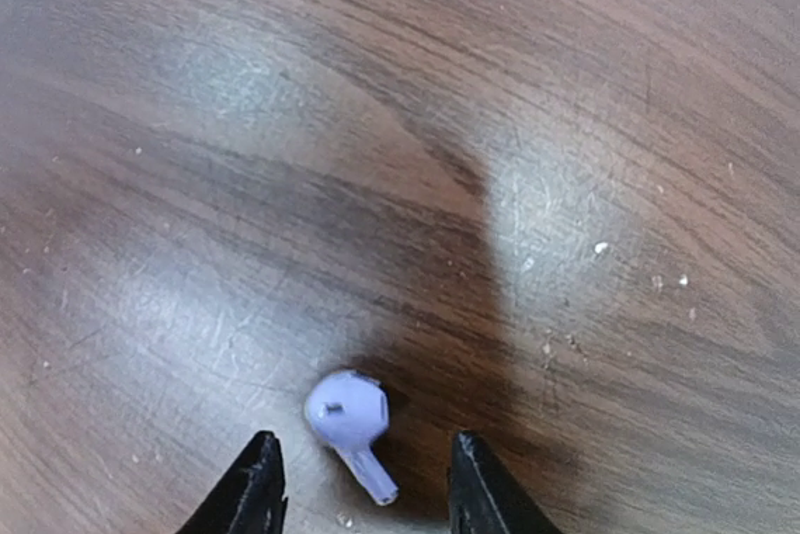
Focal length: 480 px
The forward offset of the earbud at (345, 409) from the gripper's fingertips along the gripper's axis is 0.8 cm.
